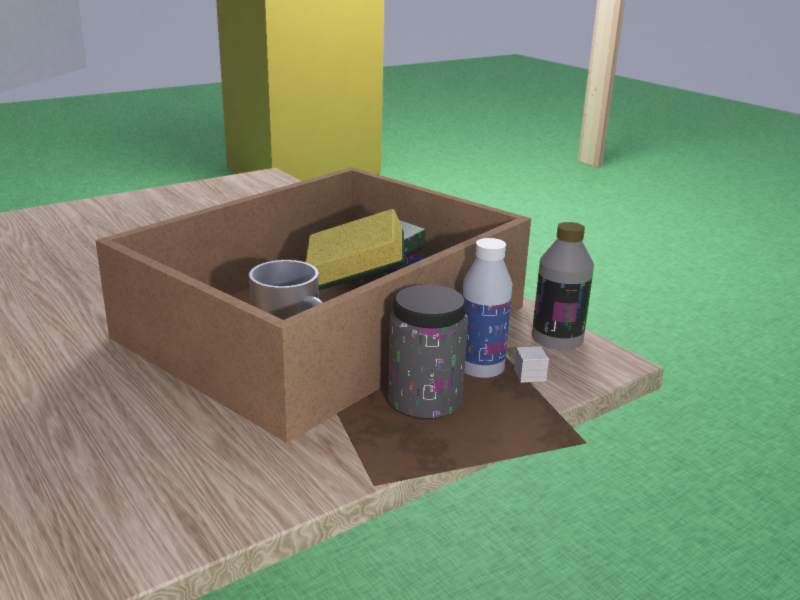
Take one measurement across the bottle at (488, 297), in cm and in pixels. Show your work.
Physical span ≈ 14.9 cm
Edges: (488, 238), (488, 376)
Span in pixels = 376 − 238 = 138 px
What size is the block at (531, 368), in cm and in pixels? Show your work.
Physical span ≈ 3.6 cm
Edges: (530, 347), (532, 381)
Span in pixels = √((532 − 530)² + (381 − 347)²) = 34 px
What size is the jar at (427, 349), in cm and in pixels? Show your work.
Physical span ≈ 13.0 cm
Edges: (425, 419), (430, 285)
Span in pixels = √((430 − 425)² + (419 − 285)²) = 134 px
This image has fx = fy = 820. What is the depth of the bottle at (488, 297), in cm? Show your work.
Depth = focal length × physical span / span in pixels = 820 × 14.9 / 138 = 88.5 cm
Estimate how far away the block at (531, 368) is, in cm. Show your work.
Depth = focal length × physical span / span in pixels = 820 × 3.6 / 34 = 86.8 cm
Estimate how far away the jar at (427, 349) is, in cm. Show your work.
Depth = focal length × physical span / span in pixels = 820 × 13.0 / 134 = 79.6 cm
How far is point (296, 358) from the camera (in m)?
0.741
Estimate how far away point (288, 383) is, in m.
0.743
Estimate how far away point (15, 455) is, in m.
0.738
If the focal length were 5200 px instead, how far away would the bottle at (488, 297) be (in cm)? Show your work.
Depth = focal length × physical span / span in pixels = 5200 × 14.9 / 138 = 561.4 cm
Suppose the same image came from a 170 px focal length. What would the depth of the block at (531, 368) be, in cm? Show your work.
Depth = focal length × physical span / span in pixels = 170 × 3.6 / 34 = 18.0 cm
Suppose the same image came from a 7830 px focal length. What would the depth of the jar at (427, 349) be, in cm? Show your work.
Depth = focal length × physical span / span in pixels = 7830 × 13.0 / 134 = 759.6 cm
